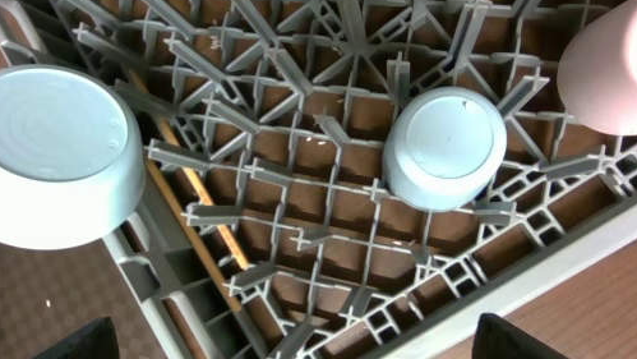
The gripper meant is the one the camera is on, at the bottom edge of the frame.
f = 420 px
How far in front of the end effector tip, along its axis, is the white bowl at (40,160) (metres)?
0.143 metres

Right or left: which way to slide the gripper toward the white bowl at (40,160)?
Left

